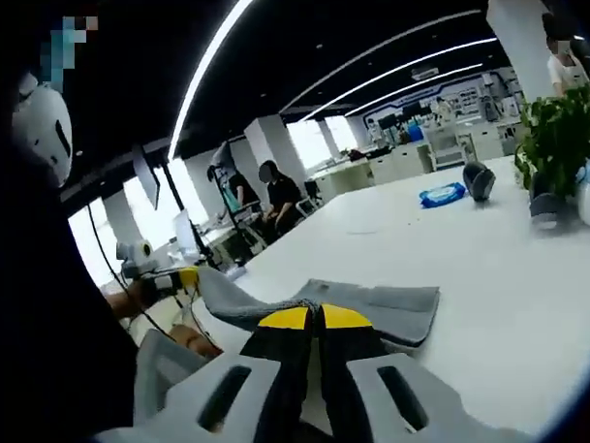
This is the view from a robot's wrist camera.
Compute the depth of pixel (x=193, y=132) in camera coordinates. 386.5 centimeters
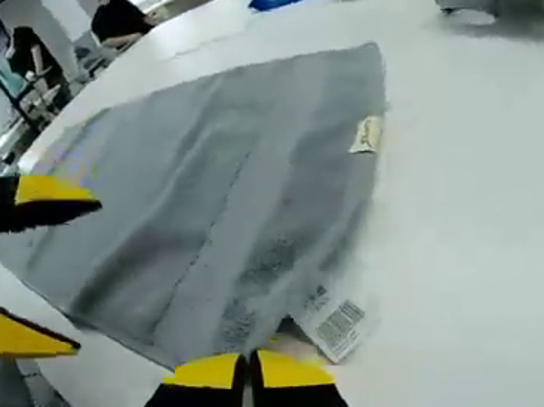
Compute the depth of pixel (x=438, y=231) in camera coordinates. 14.6 centimeters
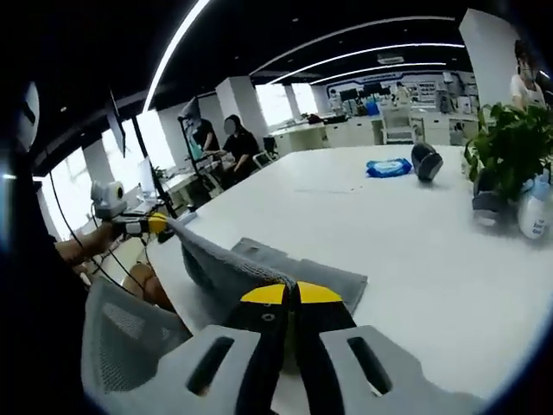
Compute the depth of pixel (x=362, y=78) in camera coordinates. 526.2 centimeters
